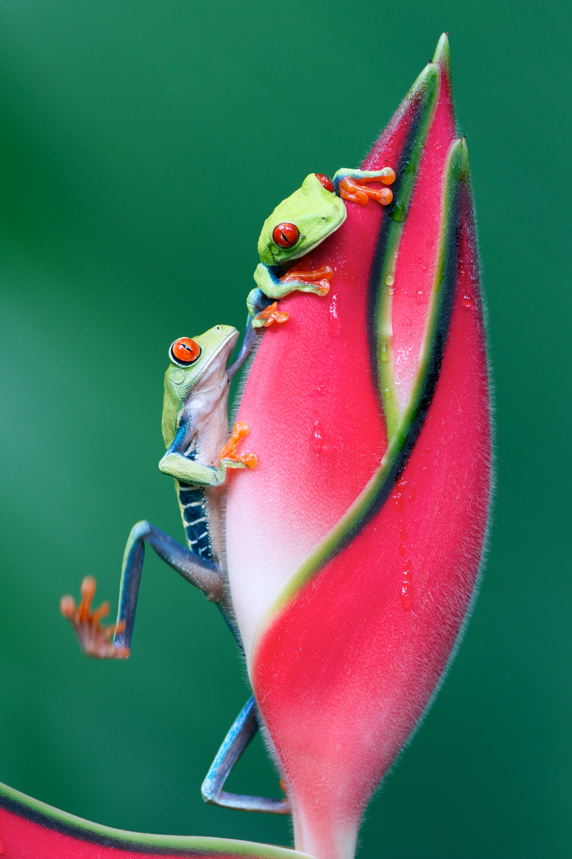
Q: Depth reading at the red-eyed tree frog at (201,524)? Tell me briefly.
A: Depth: 0.156 m.
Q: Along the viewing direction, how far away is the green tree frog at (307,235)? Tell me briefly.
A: Depth: 0.127 m.
